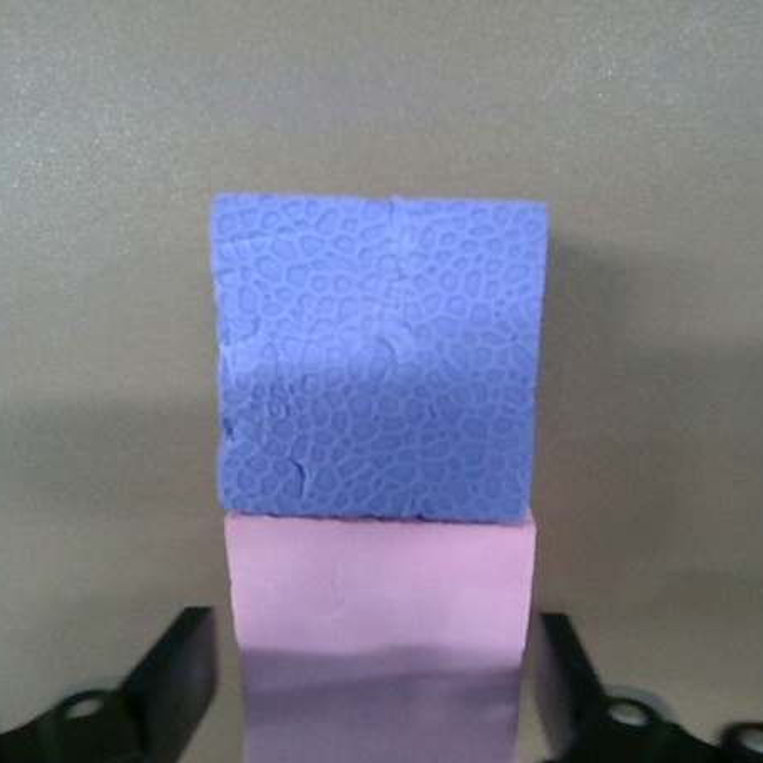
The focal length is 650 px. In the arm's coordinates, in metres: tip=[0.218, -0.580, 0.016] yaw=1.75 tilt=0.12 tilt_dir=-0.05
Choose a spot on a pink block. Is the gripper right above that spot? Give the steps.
Pink block: pixel (378, 651)
Spot straight below the gripper: (376, 653)
Offset right in the picture ~ 0.004 m
Offset up in the picture ~ 0.022 m
Picture right, in the arm's axes = (cos(yaw), sin(yaw)) = (cos(1.75), sin(1.75)) = (-0.178, 0.984)
Picture up, in the arm's axes = (-sin(yaw), cos(yaw)) = (-0.984, -0.178)
Move = offset right * picture right + offset up * picture up = 0.004 * (-0.178, 0.984) + 0.022 * (-0.984, -0.178) = (-0.022, 0.000) m
New position = tip + move = (0.218, -0.580) + (-0.022, 0.000) = (0.196, -0.580) m
Distance to move = sqrt((-0.022)**2 + 0.000**2) = 0.022 m
Lined up (within 0.02 m)? 0.022 >= 0.02, so no
